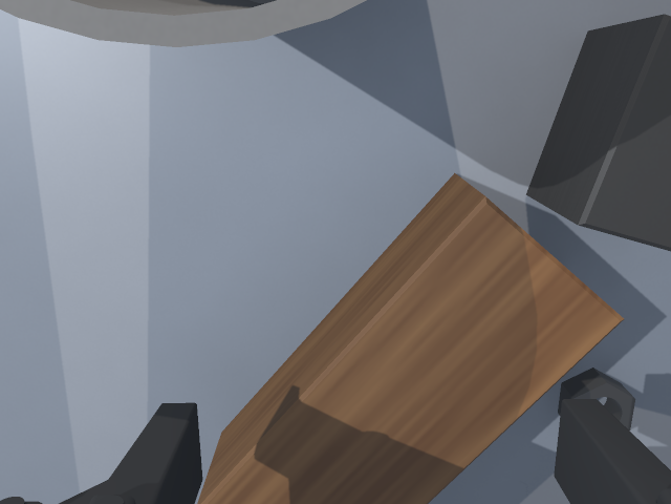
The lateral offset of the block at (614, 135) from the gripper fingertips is 5.2 cm right.
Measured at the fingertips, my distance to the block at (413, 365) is 2.4 cm.
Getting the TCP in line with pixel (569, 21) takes 5.5 cm right and 9.2 cm up.
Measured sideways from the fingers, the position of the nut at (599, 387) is 7.2 cm right.
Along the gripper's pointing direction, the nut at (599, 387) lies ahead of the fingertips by 4.8 cm.
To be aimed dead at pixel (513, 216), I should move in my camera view up.
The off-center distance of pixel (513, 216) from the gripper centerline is 4.4 cm right.
